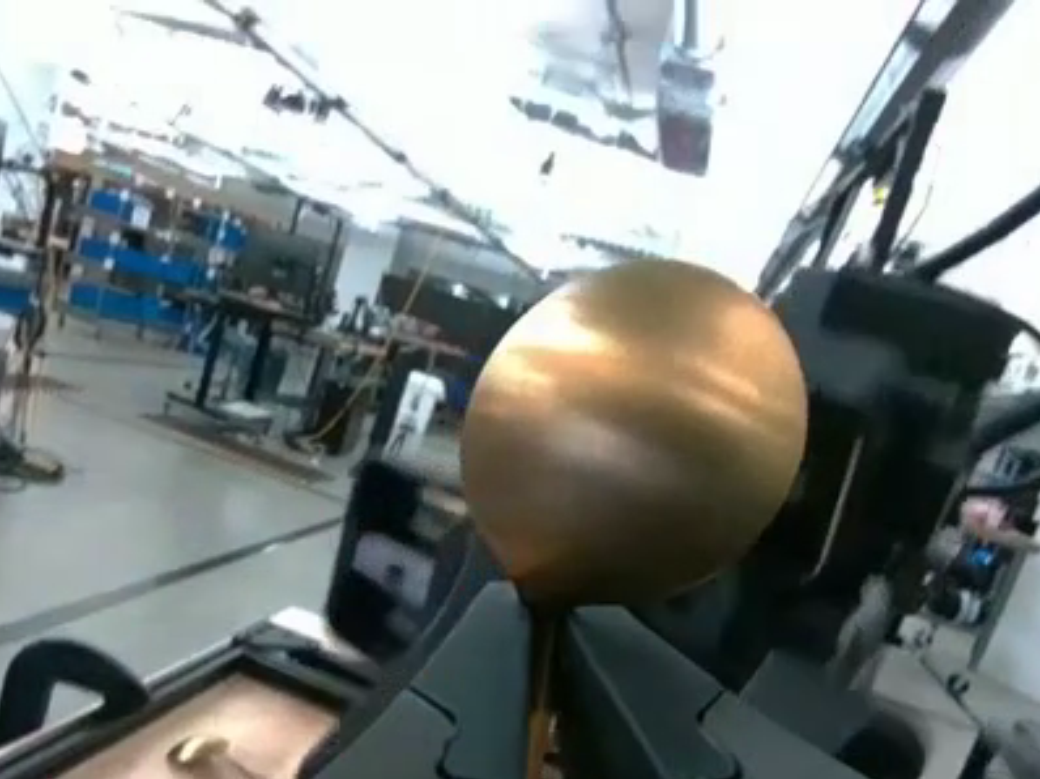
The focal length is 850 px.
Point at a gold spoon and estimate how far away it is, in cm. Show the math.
Position in the image: (636, 419)
Edges: (465, 422), (676, 590)
Size in the image = √((676 - 465)² + (590 - 422)²) = 270 px
True size ≈ 3.1 cm
Depth = focal length × true size / size in the image = 850 × 3.1 / 270 = 9.8 cm
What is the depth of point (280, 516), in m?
4.429
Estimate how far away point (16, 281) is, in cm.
424.3
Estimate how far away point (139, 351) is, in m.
6.114
